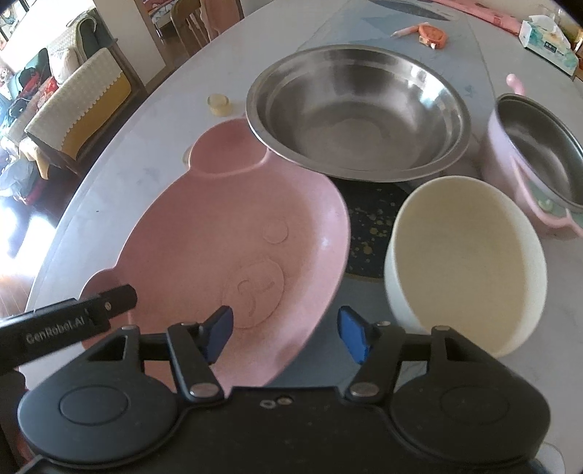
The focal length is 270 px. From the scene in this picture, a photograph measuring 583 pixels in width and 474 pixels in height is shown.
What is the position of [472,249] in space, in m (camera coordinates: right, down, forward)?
(0.127, 0.001, 0.154)

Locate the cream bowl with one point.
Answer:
[463,263]

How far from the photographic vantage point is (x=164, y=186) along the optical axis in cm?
24.8

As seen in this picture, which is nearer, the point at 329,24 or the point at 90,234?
the point at 90,234

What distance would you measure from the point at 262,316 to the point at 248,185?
0.103 m

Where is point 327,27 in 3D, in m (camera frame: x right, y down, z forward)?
(0.070, -0.377, 0.344)

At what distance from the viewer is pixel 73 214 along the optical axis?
0.864ft

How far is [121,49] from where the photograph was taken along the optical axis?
1.196 m

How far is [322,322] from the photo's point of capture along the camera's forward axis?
0.590 ft

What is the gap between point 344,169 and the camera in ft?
0.527

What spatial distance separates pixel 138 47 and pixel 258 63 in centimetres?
185.8

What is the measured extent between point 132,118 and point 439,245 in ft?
1.326

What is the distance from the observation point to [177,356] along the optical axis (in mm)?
69

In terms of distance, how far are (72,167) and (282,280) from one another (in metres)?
1.802

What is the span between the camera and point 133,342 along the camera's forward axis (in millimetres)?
74

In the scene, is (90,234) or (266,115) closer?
(266,115)

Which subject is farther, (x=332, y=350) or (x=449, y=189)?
(x=332, y=350)

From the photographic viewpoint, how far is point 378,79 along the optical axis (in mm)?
228
